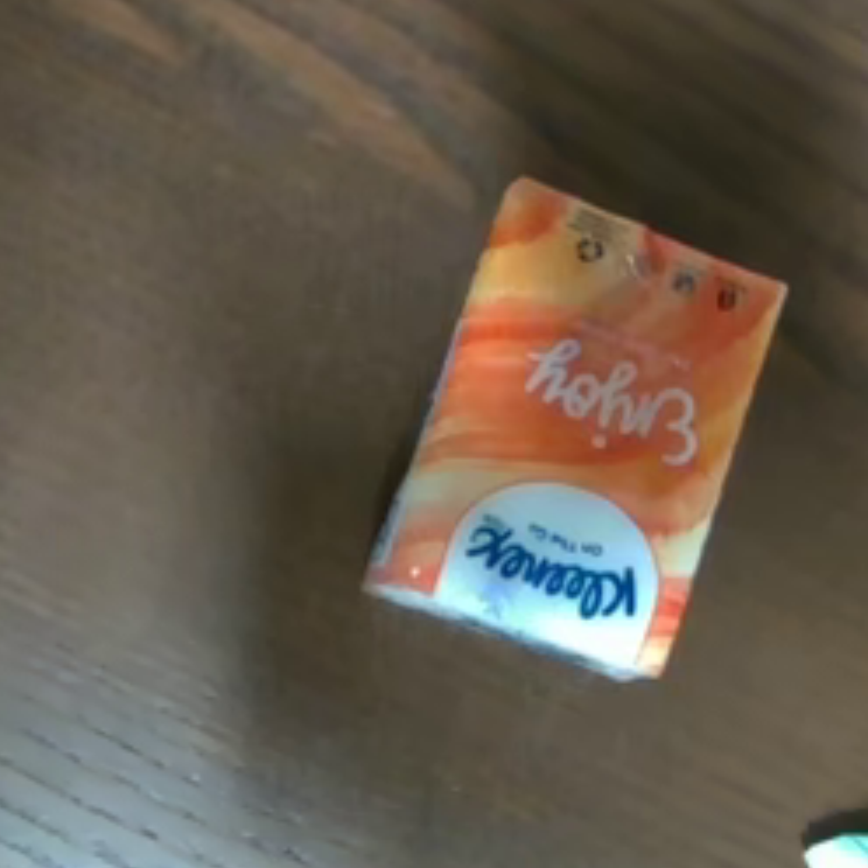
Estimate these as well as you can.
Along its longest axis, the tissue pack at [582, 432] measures 7 cm.
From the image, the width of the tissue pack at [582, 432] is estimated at 5 cm.
